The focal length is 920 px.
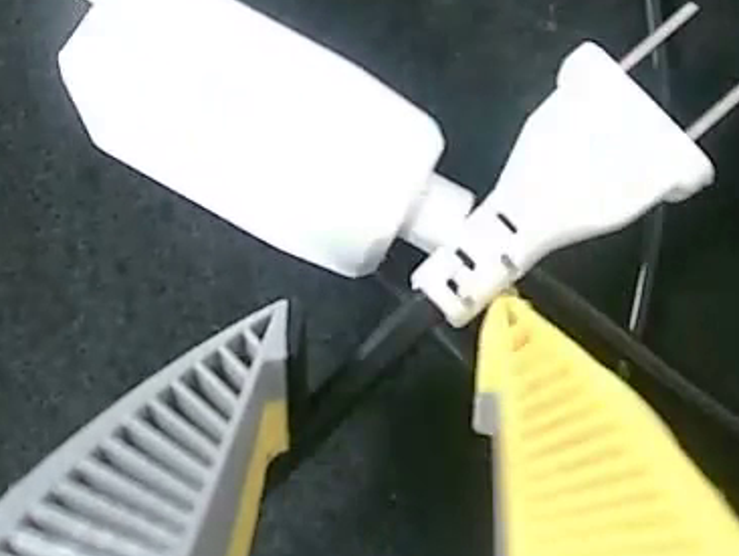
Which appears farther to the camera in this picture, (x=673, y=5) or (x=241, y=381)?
(x=673, y=5)

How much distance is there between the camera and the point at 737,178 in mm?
135

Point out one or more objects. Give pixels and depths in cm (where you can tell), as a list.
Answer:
- white block (253, 128): 12.6 cm
- black cord (358, 364)
- white two-prong plug (586, 168): 11.6 cm

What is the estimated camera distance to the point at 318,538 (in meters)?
0.146

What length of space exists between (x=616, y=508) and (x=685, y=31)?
0.078m

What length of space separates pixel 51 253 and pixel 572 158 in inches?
3.60

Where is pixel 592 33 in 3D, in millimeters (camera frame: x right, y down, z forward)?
(35, -38, 140)

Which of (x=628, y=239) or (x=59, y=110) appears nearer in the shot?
(x=628, y=239)

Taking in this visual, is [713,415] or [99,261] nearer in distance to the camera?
[713,415]

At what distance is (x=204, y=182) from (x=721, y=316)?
0.077 metres

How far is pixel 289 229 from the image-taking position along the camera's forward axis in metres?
0.129

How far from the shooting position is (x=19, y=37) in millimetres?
162

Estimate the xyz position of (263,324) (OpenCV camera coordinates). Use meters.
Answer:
(-0.014, 0.006, 0.121)

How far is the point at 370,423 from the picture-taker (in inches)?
5.70

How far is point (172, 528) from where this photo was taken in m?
0.089

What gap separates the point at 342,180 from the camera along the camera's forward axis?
12.5cm

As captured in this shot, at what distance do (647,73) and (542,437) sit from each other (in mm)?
63

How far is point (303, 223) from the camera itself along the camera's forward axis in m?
0.128
